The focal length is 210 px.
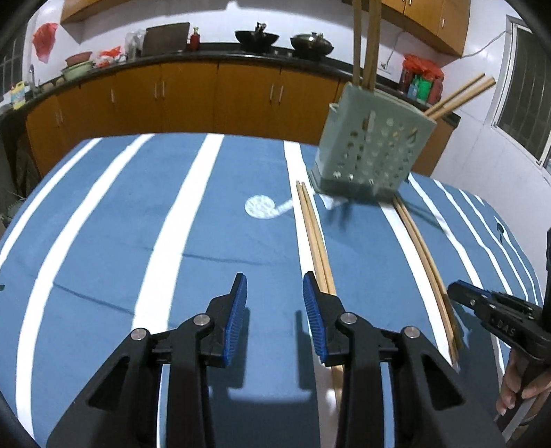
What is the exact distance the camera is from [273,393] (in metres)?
0.108

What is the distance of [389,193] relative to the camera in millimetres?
282

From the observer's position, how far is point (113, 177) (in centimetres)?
22.5

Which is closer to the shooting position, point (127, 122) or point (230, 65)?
point (230, 65)

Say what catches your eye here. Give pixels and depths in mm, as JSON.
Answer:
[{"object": "worktop", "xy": [113, 249], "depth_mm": 158}]

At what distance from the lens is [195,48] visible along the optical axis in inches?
47.95

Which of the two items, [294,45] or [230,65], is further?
[294,45]

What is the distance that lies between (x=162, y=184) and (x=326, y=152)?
20.2 centimetres

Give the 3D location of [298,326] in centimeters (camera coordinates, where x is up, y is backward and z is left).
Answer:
(-7.7, -14.7, -1.7)

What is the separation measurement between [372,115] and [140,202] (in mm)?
271

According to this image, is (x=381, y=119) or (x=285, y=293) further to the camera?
(x=381, y=119)

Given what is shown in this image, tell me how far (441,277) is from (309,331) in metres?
0.191

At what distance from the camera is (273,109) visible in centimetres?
124.7

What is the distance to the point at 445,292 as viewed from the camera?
181mm

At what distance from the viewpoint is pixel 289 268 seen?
18.4cm

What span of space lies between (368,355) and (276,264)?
0.433 ft

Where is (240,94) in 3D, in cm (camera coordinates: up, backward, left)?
(80.8, -115.7, 21.7)

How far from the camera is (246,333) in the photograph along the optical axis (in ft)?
0.451
